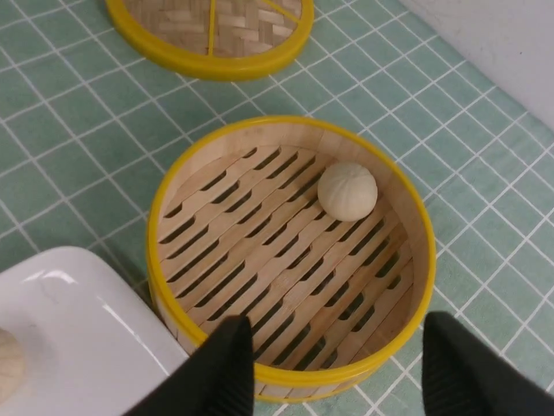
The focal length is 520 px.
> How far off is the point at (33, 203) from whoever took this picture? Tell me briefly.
I'd say 18 inches.
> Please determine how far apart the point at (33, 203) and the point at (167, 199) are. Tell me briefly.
It comes to 5 inches.
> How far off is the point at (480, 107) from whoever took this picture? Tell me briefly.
Depth: 24 inches.
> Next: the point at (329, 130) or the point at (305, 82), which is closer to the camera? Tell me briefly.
That's the point at (329, 130).
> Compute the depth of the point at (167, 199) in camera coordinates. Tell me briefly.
Maybe 17 inches.
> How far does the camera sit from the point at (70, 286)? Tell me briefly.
16 inches or so.
